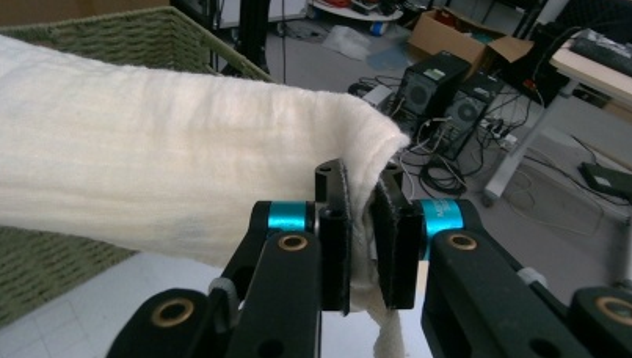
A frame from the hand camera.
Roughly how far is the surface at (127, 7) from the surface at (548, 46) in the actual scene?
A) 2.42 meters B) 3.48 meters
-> A
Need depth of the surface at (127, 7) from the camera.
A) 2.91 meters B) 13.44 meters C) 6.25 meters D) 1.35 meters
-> D
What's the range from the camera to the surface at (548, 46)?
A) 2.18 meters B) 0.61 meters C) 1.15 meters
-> A
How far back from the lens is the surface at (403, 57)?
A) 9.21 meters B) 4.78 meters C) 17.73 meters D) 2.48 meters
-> D
